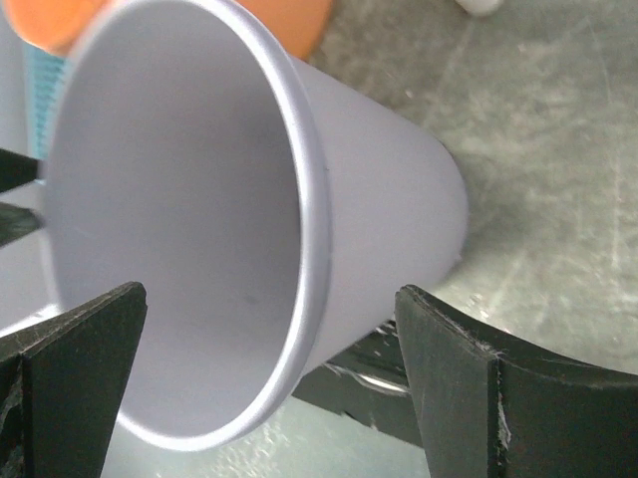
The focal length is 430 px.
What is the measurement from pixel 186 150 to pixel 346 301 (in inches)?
7.77

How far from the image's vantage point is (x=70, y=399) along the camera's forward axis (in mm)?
94

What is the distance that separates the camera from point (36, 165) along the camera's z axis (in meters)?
0.34

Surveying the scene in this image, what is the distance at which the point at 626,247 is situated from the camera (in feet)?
1.09

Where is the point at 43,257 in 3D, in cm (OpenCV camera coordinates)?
(-19.9, 1.3, 29.6)

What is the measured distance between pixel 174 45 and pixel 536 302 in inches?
13.24

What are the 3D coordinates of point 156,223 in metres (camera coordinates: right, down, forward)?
(-0.130, -0.012, 0.334)

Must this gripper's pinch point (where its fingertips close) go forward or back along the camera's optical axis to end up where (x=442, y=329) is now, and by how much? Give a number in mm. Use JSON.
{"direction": "back", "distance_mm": 43}

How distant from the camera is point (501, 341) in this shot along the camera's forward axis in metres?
0.10

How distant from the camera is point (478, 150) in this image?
0.39 meters

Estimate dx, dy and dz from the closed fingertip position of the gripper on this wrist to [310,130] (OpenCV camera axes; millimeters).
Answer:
(14, -58, 13)

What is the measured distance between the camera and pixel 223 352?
0.31 m

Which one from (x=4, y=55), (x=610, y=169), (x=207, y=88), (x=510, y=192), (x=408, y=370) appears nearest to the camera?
(x=408, y=370)

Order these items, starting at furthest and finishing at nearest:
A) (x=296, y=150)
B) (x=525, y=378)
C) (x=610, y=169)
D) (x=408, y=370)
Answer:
(x=610, y=169) → (x=296, y=150) → (x=408, y=370) → (x=525, y=378)

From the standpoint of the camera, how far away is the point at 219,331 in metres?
0.33

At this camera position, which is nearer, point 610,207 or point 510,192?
point 610,207

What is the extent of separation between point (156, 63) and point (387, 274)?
0.644 ft

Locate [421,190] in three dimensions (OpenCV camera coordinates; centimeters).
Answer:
(6.6, -3.2, 28.8)

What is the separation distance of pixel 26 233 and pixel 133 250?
73mm

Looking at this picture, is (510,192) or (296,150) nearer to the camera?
(296,150)

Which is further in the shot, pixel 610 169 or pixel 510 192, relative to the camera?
pixel 510 192

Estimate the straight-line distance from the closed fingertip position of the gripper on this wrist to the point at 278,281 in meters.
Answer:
0.25

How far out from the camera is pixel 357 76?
1.469 feet

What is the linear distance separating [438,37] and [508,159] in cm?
13.0

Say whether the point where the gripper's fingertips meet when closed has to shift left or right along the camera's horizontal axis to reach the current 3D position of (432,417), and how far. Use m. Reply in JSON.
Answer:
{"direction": "right", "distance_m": 0.046}

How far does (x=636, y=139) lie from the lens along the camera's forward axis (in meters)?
0.33

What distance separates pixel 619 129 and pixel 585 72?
1.99 inches
